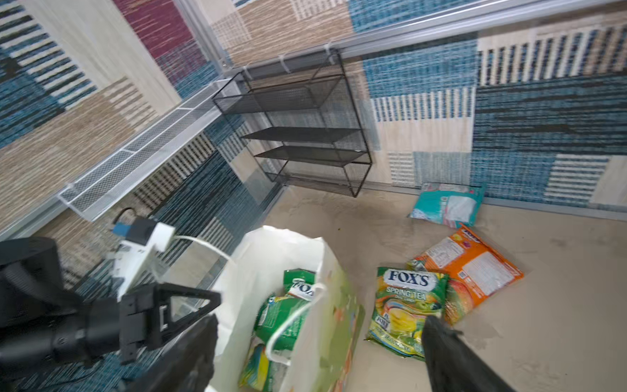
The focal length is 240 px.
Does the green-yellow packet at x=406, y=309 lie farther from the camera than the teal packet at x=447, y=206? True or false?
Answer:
false
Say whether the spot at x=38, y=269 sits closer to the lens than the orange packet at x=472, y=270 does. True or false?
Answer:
true
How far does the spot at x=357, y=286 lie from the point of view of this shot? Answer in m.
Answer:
0.548 m
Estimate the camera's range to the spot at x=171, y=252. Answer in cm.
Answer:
68.8 cm
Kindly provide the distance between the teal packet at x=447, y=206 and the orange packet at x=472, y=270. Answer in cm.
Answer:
14.7 cm
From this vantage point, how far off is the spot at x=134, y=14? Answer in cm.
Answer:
56.0 cm
